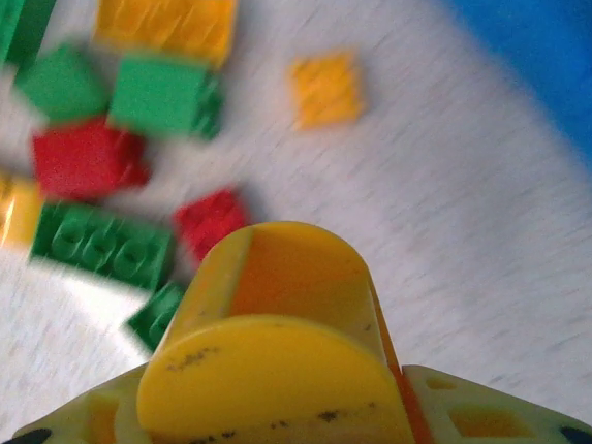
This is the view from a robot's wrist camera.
range the surface at (360, 225) to the orange brick at (326, 90): 7.0 cm.
range the surface at (30, 2) to the surface at (228, 197): 13.5 cm.
range the surface at (310, 433) to the surface at (145, 115): 16.3 cm.
range the surface at (73, 300) to the surface at (285, 21): 18.7 cm.
the orange brick at (326, 90) z-depth: 19.3 cm.
the surface at (310, 433) distance from lens: 5.8 cm.
lens-to-surface at (30, 2) distance: 19.9 cm.
depth to the surface at (285, 21): 21.0 cm.
